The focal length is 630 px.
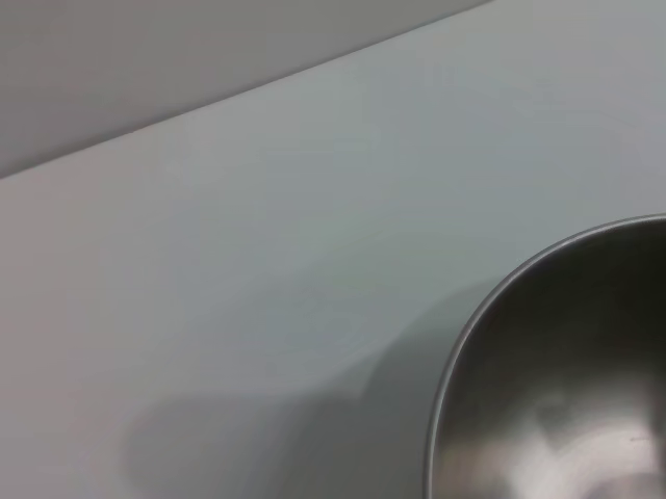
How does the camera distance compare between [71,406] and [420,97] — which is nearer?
[71,406]

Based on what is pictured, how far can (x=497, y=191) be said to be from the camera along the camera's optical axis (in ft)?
1.217

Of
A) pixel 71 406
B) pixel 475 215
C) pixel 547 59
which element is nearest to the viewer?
pixel 71 406

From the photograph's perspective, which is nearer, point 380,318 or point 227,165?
point 380,318

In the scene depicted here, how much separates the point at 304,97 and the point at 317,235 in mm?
114

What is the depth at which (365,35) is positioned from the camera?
444mm

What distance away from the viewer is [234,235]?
14.16 inches

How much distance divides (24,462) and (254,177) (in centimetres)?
19.3

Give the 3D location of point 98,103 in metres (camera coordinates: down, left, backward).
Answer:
(-0.085, 0.130, -0.365)

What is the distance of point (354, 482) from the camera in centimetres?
27.9

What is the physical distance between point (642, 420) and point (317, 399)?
0.467ft

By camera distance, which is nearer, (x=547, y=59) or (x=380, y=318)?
(x=380, y=318)

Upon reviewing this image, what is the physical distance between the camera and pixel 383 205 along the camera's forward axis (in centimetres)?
37.0

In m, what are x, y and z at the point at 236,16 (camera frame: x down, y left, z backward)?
(-0.139, 0.052, -0.375)

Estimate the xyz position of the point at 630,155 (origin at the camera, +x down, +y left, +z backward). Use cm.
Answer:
(-5.7, -17.9, -37.8)

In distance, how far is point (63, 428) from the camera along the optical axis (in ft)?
0.971

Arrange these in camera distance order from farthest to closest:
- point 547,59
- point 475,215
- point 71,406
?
point 547,59 → point 475,215 → point 71,406

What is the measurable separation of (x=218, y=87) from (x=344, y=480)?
257mm

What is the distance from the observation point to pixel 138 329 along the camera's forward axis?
32.6 centimetres

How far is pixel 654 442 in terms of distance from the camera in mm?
276

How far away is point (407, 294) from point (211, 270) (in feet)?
0.350

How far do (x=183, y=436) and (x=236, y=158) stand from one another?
0.174 m

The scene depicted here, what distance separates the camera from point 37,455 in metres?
0.289
